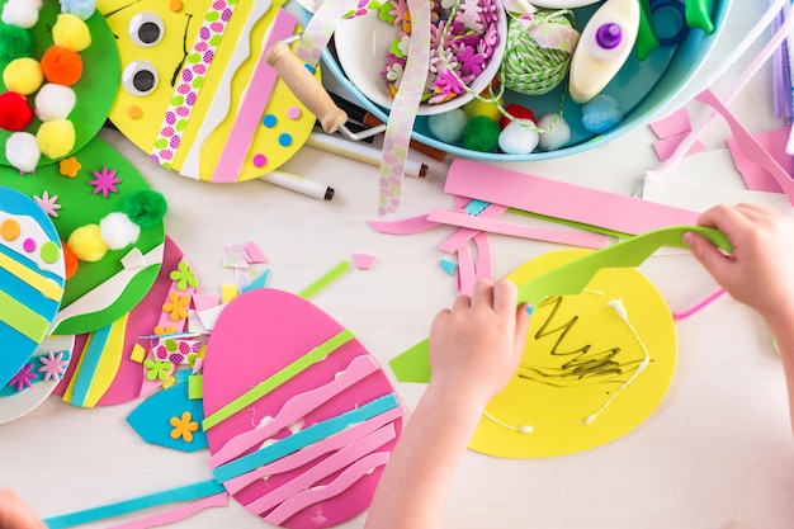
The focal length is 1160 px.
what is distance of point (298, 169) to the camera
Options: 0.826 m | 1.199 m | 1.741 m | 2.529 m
0.826 m
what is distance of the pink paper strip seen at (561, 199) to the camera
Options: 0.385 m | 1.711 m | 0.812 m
0.812 m
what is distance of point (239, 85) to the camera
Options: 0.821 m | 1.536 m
0.821 m
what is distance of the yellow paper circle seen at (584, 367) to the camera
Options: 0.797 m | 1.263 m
0.797 m
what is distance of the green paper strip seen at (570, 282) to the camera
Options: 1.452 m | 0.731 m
0.731 m
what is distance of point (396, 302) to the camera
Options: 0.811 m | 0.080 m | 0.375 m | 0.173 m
0.811 m
